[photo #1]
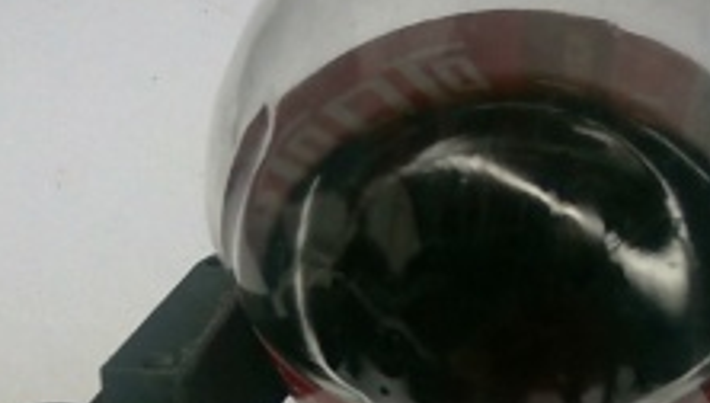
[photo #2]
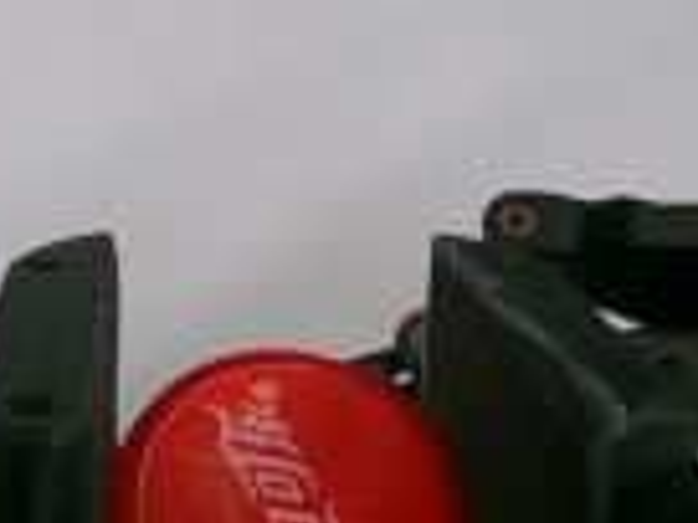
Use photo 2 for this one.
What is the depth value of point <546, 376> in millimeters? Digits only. 90
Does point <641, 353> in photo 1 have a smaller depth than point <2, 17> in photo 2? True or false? True
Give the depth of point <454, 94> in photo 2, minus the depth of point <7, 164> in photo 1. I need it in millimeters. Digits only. 157
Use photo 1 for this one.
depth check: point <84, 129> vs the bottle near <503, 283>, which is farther point <84, 129>
